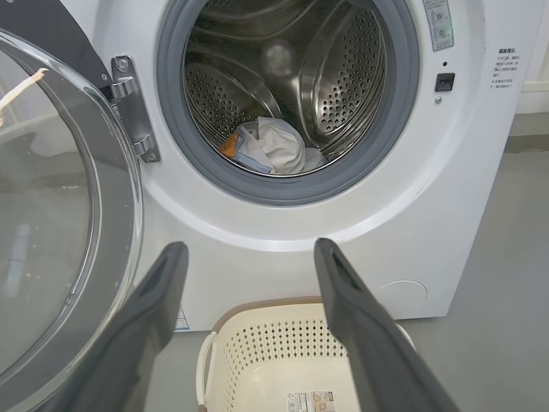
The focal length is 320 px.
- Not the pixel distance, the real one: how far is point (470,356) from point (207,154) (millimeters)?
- around 531 mm
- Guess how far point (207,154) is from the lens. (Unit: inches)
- around 16.4 in
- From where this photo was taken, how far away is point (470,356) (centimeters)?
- around 53.4 cm
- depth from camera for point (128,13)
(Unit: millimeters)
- around 314 mm
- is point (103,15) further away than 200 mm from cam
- yes
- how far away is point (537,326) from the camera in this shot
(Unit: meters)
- around 0.568 m
